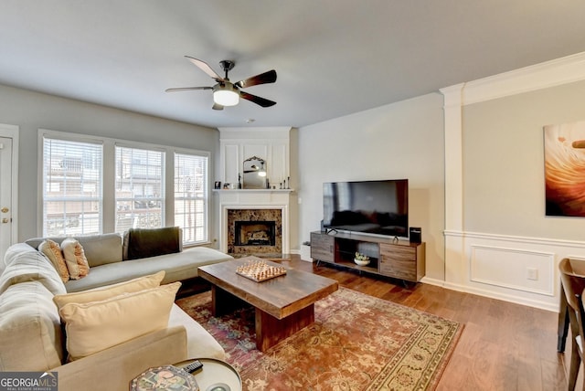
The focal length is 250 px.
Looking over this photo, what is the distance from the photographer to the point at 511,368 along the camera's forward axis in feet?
5.91

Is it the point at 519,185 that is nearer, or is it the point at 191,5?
the point at 191,5

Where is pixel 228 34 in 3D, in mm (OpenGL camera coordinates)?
(-563, 1409, -2148)

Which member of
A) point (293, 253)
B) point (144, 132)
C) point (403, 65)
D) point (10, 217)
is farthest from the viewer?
point (293, 253)

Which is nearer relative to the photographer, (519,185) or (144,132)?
(519,185)

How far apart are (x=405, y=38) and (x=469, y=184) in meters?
2.04

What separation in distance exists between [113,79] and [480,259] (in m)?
5.05

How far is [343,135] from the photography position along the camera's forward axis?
4500 millimetres

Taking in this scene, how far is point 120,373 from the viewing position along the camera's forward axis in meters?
1.04

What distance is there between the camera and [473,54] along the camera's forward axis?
2.47m

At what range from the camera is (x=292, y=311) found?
1.83 metres

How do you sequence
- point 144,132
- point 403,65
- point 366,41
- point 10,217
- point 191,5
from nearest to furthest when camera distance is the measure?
point 191,5 < point 366,41 < point 403,65 < point 10,217 < point 144,132

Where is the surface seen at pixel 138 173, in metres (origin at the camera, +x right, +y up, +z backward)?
(-2.67, 0.39, -4.27)

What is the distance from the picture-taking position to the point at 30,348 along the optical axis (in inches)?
37.4

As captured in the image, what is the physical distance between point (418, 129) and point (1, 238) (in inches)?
227

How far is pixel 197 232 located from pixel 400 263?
3.82 metres

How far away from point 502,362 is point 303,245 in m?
3.22

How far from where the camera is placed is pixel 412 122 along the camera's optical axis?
11.9 feet

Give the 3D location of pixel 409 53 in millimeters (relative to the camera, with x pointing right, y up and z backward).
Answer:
(1173, 1420, -2457)

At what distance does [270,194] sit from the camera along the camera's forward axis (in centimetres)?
508

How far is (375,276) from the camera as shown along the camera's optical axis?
3.78 metres

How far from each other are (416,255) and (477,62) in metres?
2.30

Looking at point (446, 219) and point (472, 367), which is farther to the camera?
point (446, 219)
